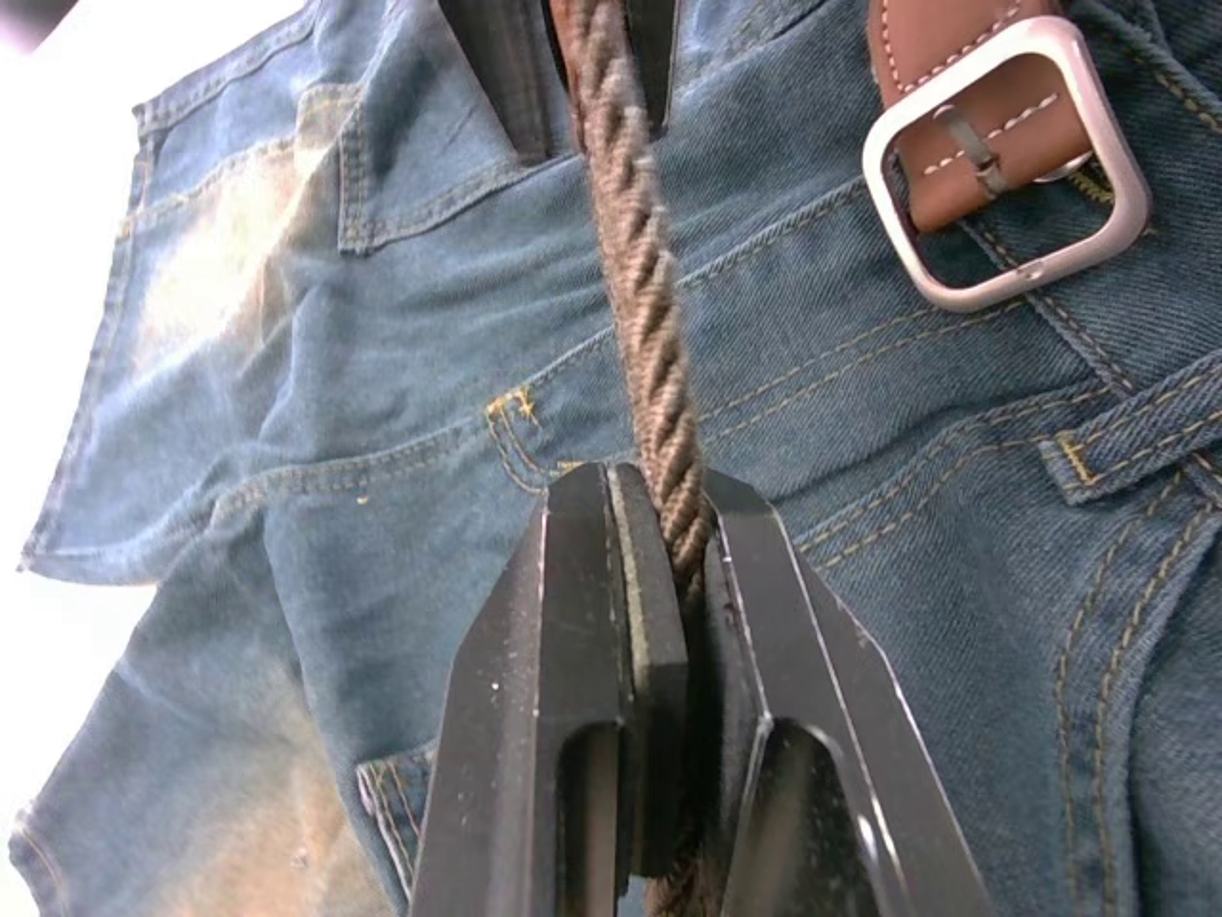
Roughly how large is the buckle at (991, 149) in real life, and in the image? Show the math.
True span ≈ 4.6 cm
Endpoints: (954, 64), (1048, 281)
Apparent span = √((1048 - 954)² + (281 - 64)²) = 236 px
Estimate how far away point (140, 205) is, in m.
0.380
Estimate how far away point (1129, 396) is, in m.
0.135
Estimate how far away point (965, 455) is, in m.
0.152
